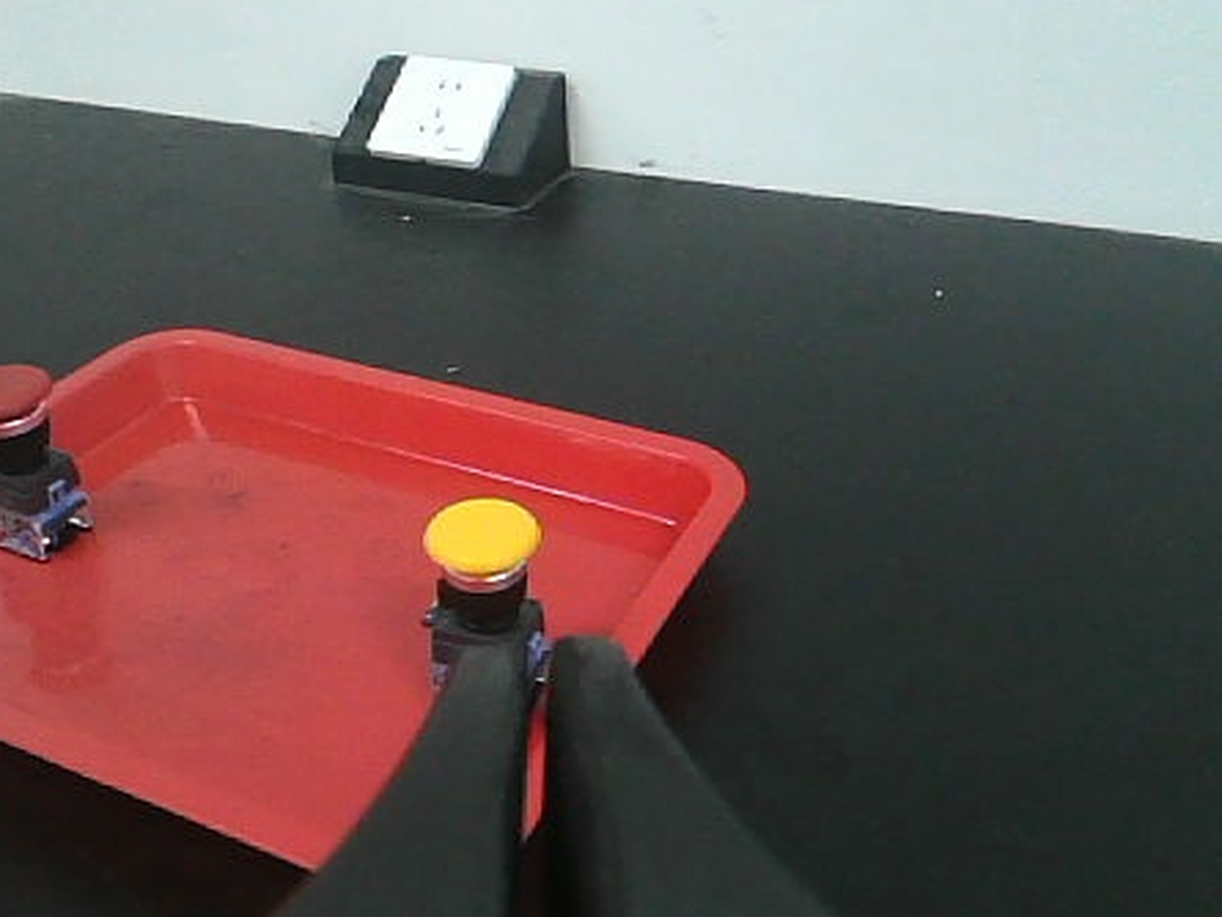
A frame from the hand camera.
**To look directly at the tray seen at (221, 654), should a person facing the camera head-on turn right or left? Answer in JSON.**
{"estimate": "right"}

**Suppose two grippers wait at opposite side edges of the image. Which one, left or right, has the longer reach to the tray seen at (221, 654)? Answer in JSON.**
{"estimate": "right"}

